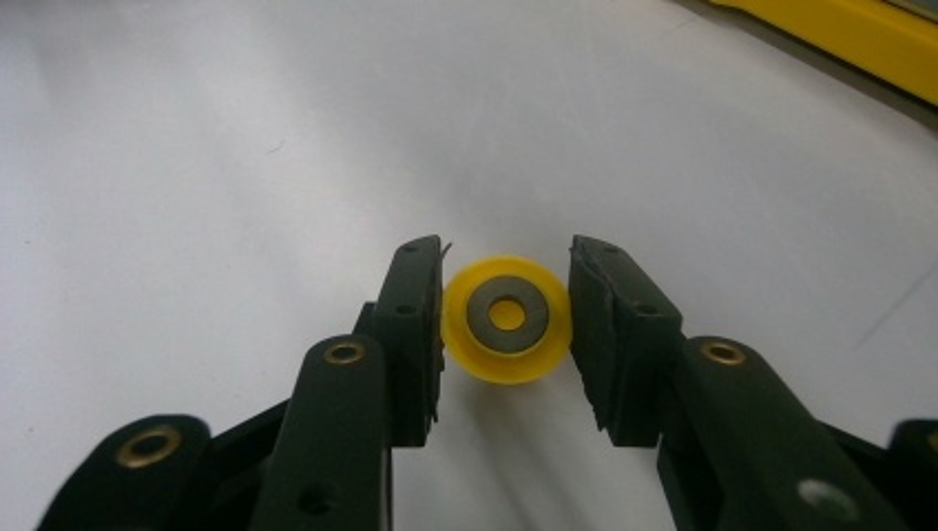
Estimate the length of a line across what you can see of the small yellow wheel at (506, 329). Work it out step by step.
True size ≈ 2.3 cm
Opposite edges: (506, 257), (506, 383)
Size in pixels = 383 − 257 = 126 px
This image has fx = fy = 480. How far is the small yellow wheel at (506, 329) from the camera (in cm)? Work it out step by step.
Distance from the camera = focal length × true size ÷ size in pixels = 480 × 2.3 ÷ 126 = 8.8 cm
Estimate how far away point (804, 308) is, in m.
0.13
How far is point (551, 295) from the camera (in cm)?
9.0
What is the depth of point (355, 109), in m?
0.18
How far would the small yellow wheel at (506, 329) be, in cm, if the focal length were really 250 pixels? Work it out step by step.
Distance from the camera = focal length × true size ÷ size in pixels = 250 × 2.3 ÷ 126 = 4.6 cm
